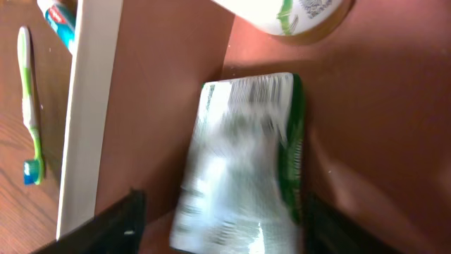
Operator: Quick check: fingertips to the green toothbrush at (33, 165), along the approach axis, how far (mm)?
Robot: About 148 millimeters along the axis.
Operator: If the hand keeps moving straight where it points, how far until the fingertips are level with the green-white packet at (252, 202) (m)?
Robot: 0.01 meters.
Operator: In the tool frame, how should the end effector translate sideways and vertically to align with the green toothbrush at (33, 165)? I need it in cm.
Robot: The gripper should go 22 centimeters left and 8 centimeters down.
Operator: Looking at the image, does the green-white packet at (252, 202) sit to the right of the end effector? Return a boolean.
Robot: True
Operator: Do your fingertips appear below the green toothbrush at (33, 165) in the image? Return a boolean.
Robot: True.
